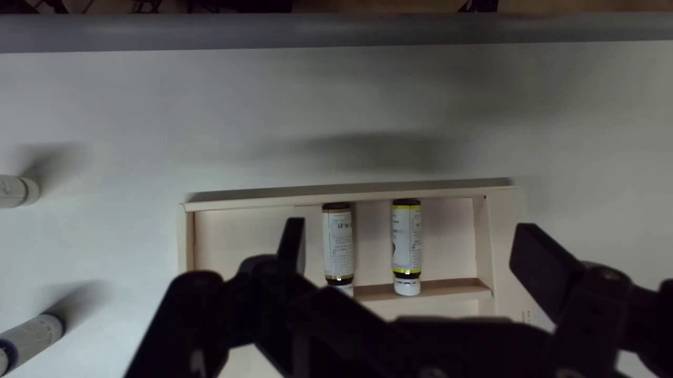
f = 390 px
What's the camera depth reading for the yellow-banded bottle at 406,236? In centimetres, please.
32.0 centimetres

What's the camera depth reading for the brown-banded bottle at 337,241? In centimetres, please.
30.8 centimetres

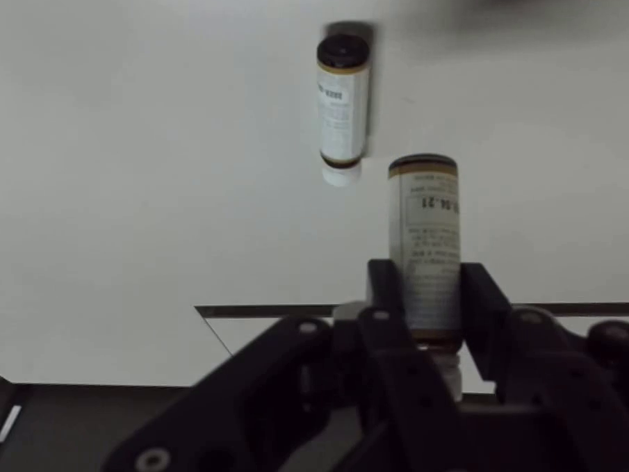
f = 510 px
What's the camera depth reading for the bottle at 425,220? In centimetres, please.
16.2 centimetres

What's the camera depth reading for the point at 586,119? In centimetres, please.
24.9 centimetres

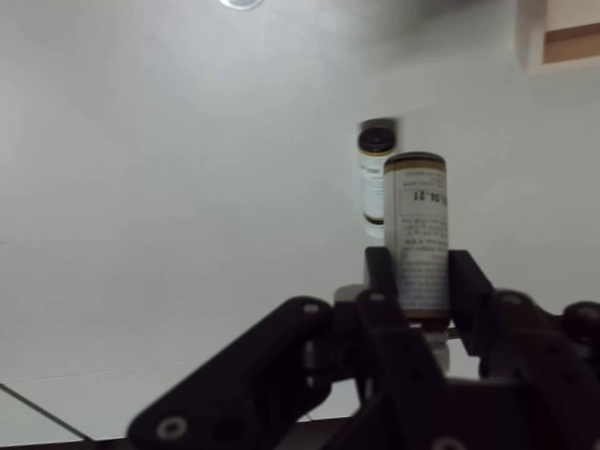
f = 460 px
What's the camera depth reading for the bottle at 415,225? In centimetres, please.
16.0 centimetres

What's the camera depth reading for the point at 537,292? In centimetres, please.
37.8 centimetres

